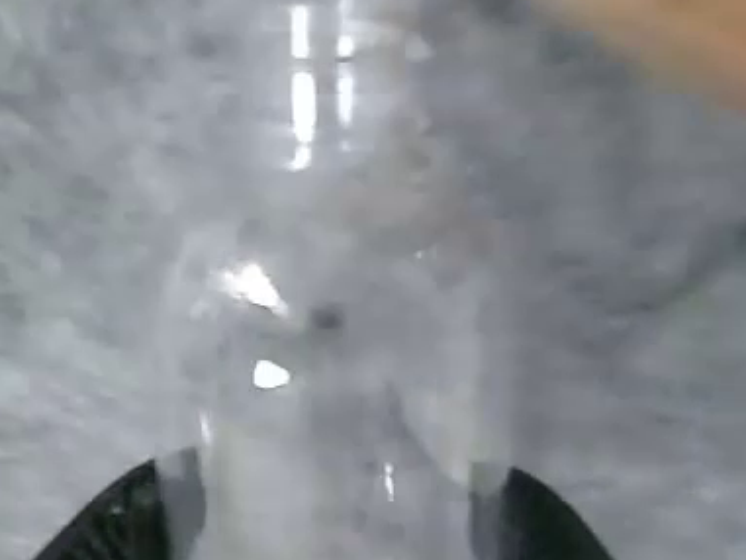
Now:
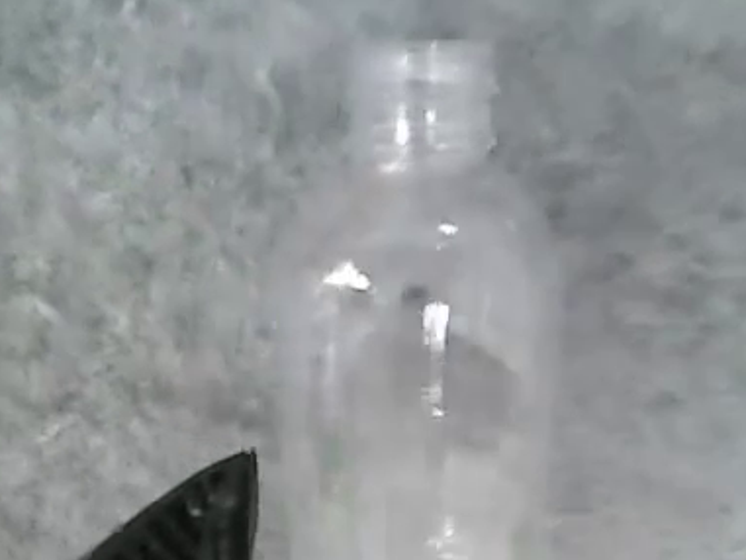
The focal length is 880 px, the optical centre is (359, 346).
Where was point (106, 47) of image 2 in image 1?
out of view
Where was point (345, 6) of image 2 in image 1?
out of view
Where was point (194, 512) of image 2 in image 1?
on the gripper
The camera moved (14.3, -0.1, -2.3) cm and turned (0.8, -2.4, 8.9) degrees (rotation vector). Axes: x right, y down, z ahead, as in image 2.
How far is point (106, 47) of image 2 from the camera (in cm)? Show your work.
In image 1: out of view, so can't triangulate
Estimated depth ≈ 13.4 cm
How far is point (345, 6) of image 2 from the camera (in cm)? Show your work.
In image 1: out of view, so can't triangulate
Estimated depth ≈ 13.1 cm
